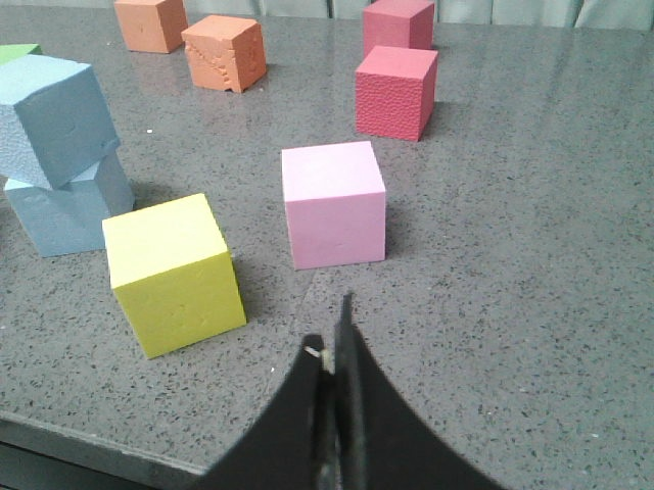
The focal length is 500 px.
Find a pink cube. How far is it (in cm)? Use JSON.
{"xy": [334, 202], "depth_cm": 30.5}
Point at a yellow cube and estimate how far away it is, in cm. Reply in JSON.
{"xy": [176, 272], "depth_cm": 26.3}
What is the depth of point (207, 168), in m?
0.442
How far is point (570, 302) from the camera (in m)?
0.308
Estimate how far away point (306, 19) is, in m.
0.723
